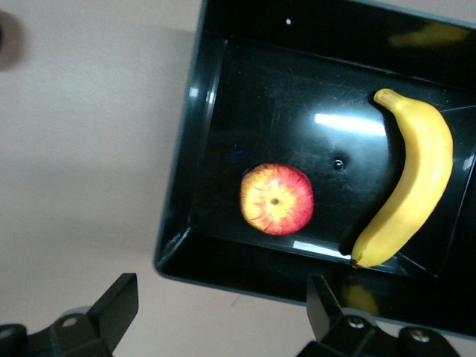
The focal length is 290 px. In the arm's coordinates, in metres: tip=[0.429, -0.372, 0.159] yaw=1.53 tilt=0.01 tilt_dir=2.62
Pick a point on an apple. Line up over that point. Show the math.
Apple: at (275, 198)
Spot straight below the gripper: (231, 224)
Gap right in the picture ≈ 0.043 m
Gap up in the picture ≈ 0.040 m
Picture right, in the arm's axes = (cos(yaw), sin(yaw)) = (cos(1.53), sin(1.53)) = (0.041, 0.999)
Picture up, in the arm's axes = (-sin(yaw), cos(yaw)) = (-0.999, 0.041)
Move = gap right × picture right + gap up × picture up = 0.043 × (0.041, 0.999) + 0.040 × (-0.999, 0.041) = (-0.038, 0.045) m
Goal = tip + move = (0.429, -0.372) + (-0.038, 0.045) = (0.391, -0.327) m
Distance to move = √((-0.038)² + 0.045²) = 0.059 m
Lined up before the move (within 0.02 m)? 0.059 ≥ 0.02, so no
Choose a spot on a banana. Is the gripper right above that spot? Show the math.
Banana: at (413, 187)
Spot straight below the gripper: (231, 224)
Gap right in the picture ≈ 0.184 m
Gap up in the picture ≈ 0.045 m
Picture right, in the arm's axes = (cos(yaw), sin(yaw)) = (cos(1.53), sin(1.53)) = (0.041, 0.999)
Picture up, in the arm's axes = (-sin(yaw), cos(yaw)) = (-0.999, 0.041)
Move = gap right × picture right + gap up × picture up = 0.184 × (0.041, 0.999) + 0.045 × (-0.999, 0.041) = (-0.037, 0.186) m
Goal = tip + move = (0.429, -0.372) + (-0.037, 0.186) = (0.392, -0.186) m
Distance to move = √((-0.037)² + 0.186²) = 0.190 m
Lined up (within 0.02 m)? 0.190 ≥ 0.02, so no
